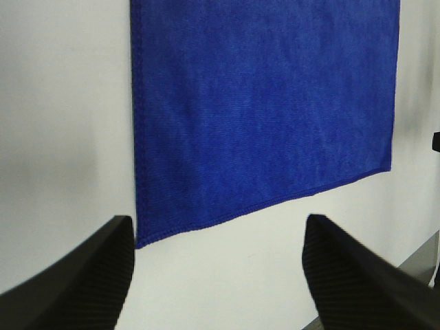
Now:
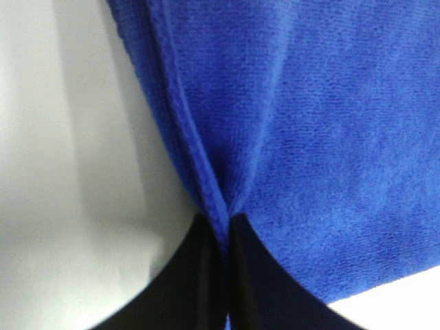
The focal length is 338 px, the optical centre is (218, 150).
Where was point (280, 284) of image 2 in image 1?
on the gripper
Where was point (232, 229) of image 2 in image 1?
on the gripper
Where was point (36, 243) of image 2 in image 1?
out of view
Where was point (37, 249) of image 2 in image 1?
out of view
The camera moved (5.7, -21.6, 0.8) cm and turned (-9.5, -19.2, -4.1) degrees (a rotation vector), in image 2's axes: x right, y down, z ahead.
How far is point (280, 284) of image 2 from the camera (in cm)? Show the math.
In image 1: it moves with the camera, so can't triangulate
Estimated depth ≈ 7.6 cm
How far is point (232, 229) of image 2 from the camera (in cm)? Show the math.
In image 1: it moves with the camera, so can't triangulate
Estimated depth ≈ 10.3 cm
